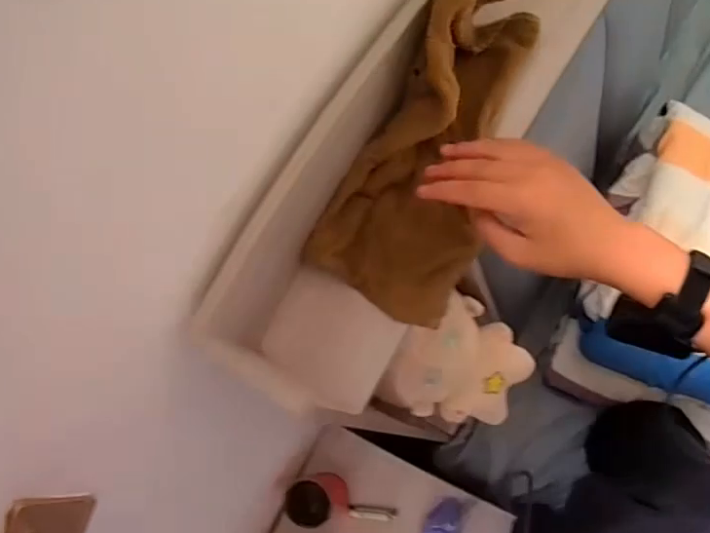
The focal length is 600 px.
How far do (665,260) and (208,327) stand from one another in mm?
327

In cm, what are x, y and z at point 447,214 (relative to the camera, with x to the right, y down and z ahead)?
(7.7, -4.4, 49.9)

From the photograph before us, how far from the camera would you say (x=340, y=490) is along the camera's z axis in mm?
887

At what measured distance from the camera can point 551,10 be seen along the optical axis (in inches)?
21.06

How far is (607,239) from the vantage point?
1.201 ft

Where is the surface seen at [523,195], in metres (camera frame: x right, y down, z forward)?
(0.111, -0.048, 0.385)

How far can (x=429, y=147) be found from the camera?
0.511m

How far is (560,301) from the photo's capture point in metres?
0.857

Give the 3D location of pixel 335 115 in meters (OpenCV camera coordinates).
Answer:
(-0.018, -0.114, 0.451)

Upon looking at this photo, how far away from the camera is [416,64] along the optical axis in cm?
49.9

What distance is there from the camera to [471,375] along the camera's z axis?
650mm

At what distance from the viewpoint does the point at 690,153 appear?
2.268 ft

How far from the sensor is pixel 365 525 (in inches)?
34.20
